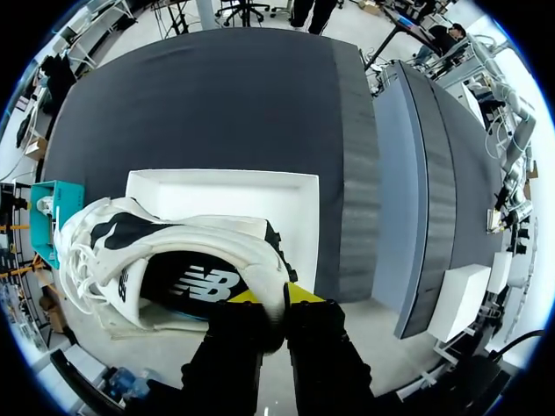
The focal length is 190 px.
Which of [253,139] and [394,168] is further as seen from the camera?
[394,168]

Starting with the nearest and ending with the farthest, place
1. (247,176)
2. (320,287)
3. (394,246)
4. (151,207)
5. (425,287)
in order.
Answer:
1. (247,176)
2. (151,207)
3. (320,287)
4. (425,287)
5. (394,246)

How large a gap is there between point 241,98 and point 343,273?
0.561 metres

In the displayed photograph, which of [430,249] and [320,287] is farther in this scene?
[430,249]

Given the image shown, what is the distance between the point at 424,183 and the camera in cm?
52.3

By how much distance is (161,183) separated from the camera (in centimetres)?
42.2

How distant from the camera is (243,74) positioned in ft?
1.500

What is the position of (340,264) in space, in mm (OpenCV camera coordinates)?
(168, 150, 459)

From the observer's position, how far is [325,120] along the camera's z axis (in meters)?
0.473

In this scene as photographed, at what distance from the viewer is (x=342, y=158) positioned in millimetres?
472

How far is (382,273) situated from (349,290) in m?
0.395

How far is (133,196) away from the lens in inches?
11.92

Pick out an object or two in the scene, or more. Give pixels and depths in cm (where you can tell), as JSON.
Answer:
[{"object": "white shoebox", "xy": [220, 186], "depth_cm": 43.8}, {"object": "white shoe", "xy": [174, 261]}]

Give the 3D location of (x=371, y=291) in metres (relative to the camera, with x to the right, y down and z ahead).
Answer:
(0.287, 0.252, 0.469)

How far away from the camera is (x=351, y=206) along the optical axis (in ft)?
1.539

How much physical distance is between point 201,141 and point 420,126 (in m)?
0.791

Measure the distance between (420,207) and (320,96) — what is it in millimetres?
526

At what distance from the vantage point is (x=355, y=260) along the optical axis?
46.6 cm
